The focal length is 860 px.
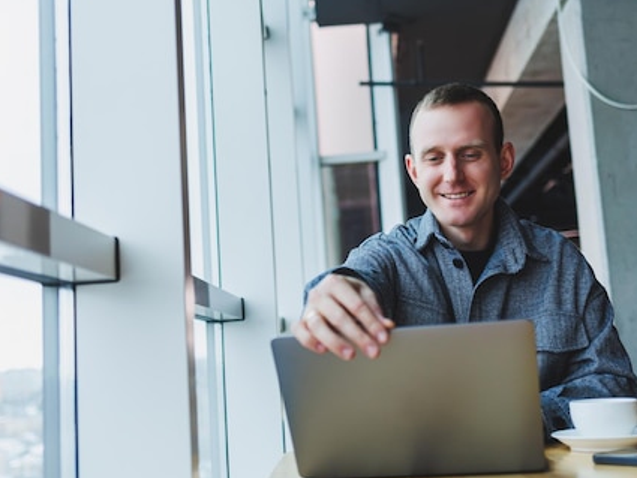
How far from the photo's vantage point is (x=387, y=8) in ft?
20.4

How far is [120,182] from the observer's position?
1.47m

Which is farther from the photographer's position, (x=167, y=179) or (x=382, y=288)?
(x=382, y=288)

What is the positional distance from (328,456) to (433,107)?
110 cm

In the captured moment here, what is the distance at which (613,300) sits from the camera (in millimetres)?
4360

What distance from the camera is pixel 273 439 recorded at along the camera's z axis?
2.77 metres

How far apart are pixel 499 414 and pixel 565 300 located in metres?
0.80

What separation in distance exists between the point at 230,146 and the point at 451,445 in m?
1.99

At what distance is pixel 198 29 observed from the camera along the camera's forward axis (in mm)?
2843

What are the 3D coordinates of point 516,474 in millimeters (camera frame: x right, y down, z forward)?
(263, 312, 1153)

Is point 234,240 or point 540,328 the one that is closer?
point 540,328

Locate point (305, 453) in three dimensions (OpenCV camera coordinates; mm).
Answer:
(-18, 289, 1174)

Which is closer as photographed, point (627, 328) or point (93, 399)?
point (93, 399)

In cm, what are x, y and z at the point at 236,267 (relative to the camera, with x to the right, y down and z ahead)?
(-27, 9, 285)

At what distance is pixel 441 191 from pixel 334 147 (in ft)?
17.2

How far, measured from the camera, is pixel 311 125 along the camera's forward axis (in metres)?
6.00

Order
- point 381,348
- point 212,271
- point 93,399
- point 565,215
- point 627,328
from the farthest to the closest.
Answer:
1. point 565,215
2. point 627,328
3. point 212,271
4. point 93,399
5. point 381,348

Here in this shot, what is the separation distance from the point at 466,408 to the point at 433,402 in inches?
1.7

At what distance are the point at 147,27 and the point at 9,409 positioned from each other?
2.26 ft

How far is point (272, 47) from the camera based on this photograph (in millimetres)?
4158

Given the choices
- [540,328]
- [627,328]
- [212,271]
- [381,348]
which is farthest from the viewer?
[627,328]

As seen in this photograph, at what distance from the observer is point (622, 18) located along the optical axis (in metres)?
4.68

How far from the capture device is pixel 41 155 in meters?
1.44
